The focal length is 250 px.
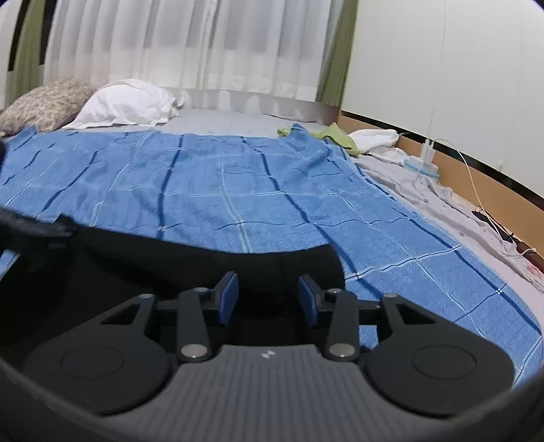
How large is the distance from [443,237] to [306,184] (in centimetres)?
28.8

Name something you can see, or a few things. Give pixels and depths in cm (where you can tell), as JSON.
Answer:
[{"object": "green cloth", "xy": [337, 134], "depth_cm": 85.8}, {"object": "pants", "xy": [163, 258]}, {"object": "grey sheet", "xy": [442, 211], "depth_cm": 49.2}, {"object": "charger", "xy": [428, 150], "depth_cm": 74.4}]

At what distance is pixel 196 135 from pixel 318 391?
75.3cm

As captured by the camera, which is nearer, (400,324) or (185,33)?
(400,324)

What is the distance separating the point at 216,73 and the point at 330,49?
798 millimetres

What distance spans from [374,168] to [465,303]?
1.737ft

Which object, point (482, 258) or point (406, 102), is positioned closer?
point (482, 258)

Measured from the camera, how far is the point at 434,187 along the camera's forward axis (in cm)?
65.0

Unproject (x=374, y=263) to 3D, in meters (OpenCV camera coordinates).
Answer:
(0.127, 0.057, 0.290)

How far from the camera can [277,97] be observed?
163.1 centimetres

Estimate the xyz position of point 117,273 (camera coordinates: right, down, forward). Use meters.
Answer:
(-0.137, 0.050, 0.193)

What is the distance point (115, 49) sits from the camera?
1.15 meters

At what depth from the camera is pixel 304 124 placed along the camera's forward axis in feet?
5.09

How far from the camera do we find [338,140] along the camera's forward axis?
838 mm

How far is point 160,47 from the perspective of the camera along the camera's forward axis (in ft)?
4.06

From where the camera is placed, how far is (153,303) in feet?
0.27

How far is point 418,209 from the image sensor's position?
47.4cm

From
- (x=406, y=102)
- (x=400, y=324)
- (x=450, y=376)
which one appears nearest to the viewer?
(x=450, y=376)
